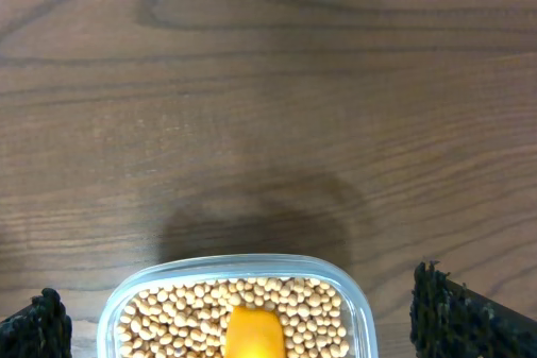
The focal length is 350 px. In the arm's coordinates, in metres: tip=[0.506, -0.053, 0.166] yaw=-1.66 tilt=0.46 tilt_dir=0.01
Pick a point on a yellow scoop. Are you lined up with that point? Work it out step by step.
Yellow scoop: pixel (255, 346)
Spot straight below the gripper: (237, 254)
Offset right in the picture ~ 0.011 m
Offset up in the picture ~ -0.050 m
Picture right, in the arm's axes = (cos(yaw), sin(yaw)) = (cos(-1.66), sin(-1.66)) = (-0.089, -0.996)
Picture up, in the arm's axes = (-sin(yaw), cos(yaw)) = (0.996, -0.089)
Move = offset right * picture right + offset up * picture up = 0.011 * (-0.089, -0.996) + (-0.050) * (0.996, -0.089) = (-0.051, -0.007) m
Target = tip + move = (0.506, -0.053) + (-0.051, -0.007) = (0.455, -0.060) m
Length of the move = sqrt((-0.051)**2 + (-0.007)**2) = 0.051 m
Lined up (within 0.02 m)? 0.051 >= 0.02, so no
